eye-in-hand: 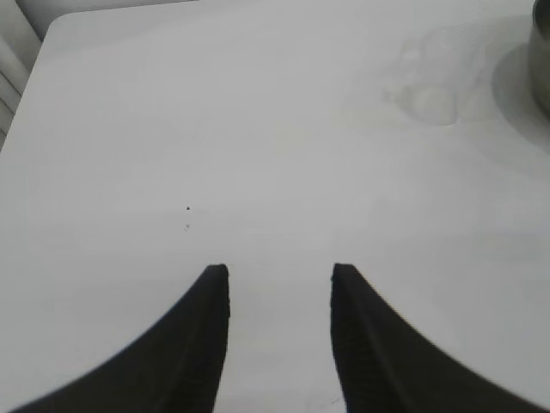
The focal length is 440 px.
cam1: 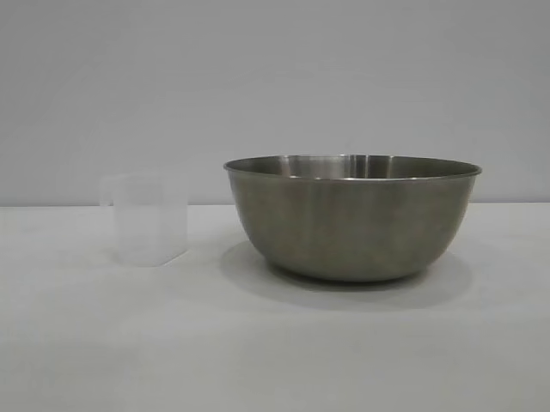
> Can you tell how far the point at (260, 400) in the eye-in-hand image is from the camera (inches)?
About 12.4 inches.
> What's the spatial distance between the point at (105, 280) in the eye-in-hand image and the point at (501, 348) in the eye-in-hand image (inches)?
About 12.4 inches.
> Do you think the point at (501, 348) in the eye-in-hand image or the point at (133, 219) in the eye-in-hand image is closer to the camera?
The point at (501, 348) in the eye-in-hand image.
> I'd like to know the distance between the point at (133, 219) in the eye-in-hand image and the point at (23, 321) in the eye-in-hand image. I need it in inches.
About 4.6 inches.
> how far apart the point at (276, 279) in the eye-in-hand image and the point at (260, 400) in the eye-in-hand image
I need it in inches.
About 3.6 inches.
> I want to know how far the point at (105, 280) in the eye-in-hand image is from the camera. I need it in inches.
About 14.8 inches.
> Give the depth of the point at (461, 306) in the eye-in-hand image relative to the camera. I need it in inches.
About 13.5 inches.
